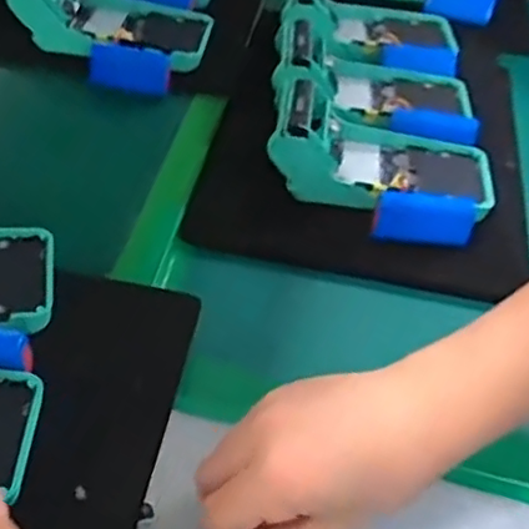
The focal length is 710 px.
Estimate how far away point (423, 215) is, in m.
0.496
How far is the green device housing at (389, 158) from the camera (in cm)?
53.9
